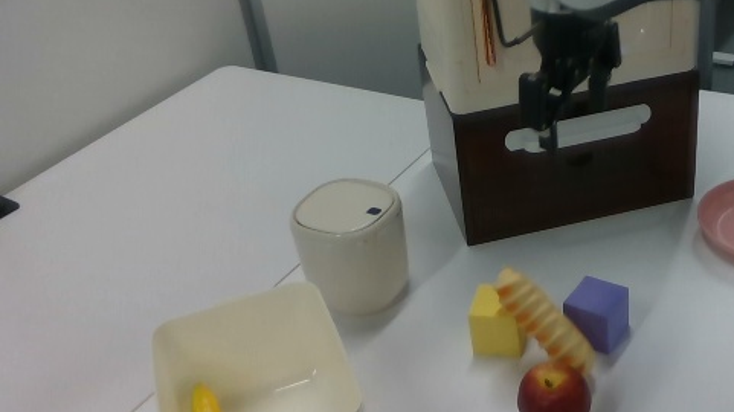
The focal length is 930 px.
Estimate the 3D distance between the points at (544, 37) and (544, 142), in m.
0.123
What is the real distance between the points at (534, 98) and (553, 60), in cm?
4.3
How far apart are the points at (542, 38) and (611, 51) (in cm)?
11.6
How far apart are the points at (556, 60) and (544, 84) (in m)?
0.030
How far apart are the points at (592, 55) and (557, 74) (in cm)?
5.0
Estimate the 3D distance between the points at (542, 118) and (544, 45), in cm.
7.5
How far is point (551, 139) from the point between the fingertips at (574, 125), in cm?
5.2
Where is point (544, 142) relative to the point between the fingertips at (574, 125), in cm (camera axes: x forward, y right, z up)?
-3.7, -3.6, -2.0
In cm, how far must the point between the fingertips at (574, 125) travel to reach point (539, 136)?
6.0
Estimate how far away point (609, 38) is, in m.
1.002
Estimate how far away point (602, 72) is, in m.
1.005
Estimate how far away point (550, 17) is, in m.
0.926
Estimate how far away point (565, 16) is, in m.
0.911
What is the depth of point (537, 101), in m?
0.940
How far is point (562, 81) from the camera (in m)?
0.961
